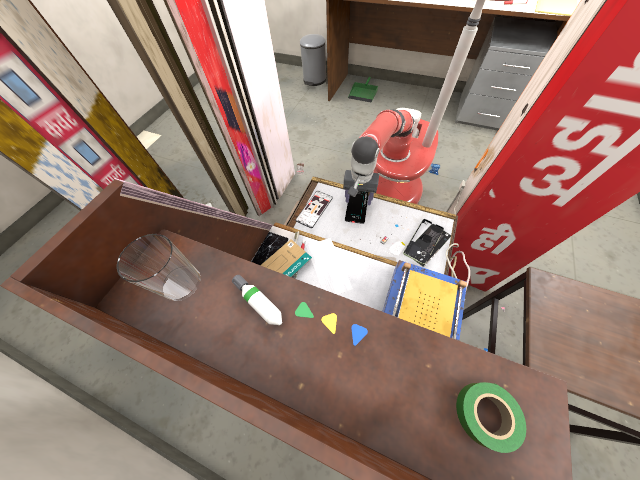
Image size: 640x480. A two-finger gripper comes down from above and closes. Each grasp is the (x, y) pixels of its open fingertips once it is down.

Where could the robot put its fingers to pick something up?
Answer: [[480, 372], [494, 462]]

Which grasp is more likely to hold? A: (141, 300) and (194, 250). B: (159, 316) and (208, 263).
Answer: A

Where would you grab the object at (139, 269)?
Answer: [[131, 294], [184, 241]]

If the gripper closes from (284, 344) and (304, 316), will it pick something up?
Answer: No

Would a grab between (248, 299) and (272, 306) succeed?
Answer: No

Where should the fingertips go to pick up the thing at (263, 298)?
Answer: [[246, 313], [269, 289]]

